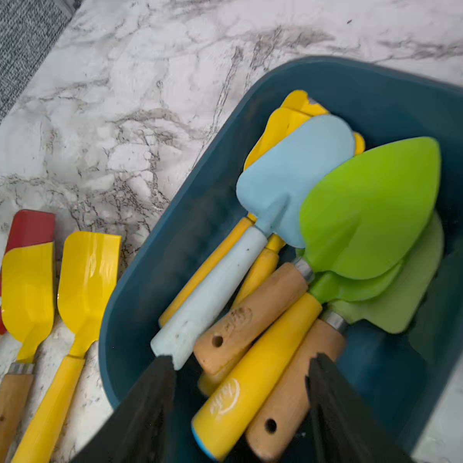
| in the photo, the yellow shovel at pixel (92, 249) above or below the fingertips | above |
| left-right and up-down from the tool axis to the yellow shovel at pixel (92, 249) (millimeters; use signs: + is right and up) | -138, -38 |
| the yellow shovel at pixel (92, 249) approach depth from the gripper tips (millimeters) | 141 |
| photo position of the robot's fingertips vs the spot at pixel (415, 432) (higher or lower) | higher |
